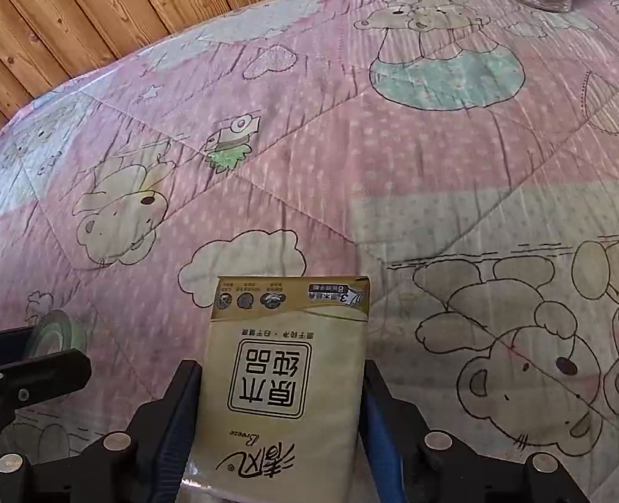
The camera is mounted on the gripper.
How far away from the viewer does the yellow tissue pack at (283, 347) sit? Report lengths in metres. -> About 0.107 metres.
How far away from the viewer does the point at (348, 423) sit? Report lengths in metres. -> About 0.093 metres.
How far away from the viewer does the point at (288, 403) sit? Report lengths in metres. -> About 0.098 metres.
How far away from the viewer does the point at (560, 356) sit? Report lengths in metres. -> About 0.121 metres.
How far away from the viewer does the point at (545, 10) sit? Report lengths in metres. -> About 0.245 metres.
How far away from the viewer does the point at (422, 446) sit? Report lengths in metres. -> About 0.075 metres.
